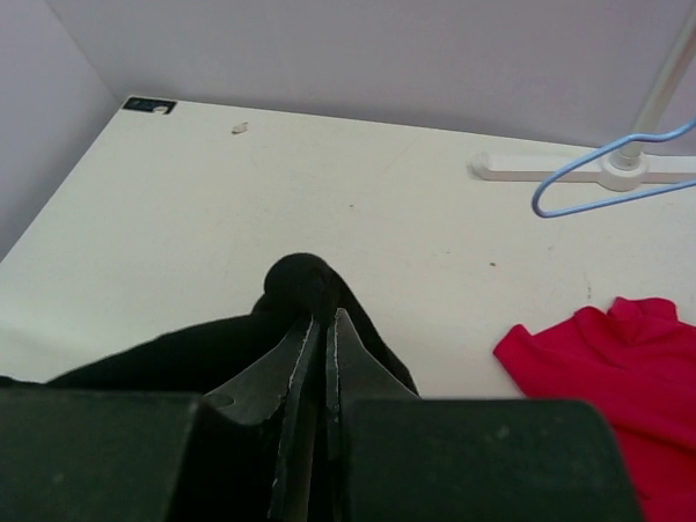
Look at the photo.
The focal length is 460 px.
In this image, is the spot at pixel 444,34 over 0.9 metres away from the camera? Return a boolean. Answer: false
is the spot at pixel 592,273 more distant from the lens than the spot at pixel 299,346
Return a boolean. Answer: true
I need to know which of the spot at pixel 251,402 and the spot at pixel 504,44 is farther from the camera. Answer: the spot at pixel 504,44
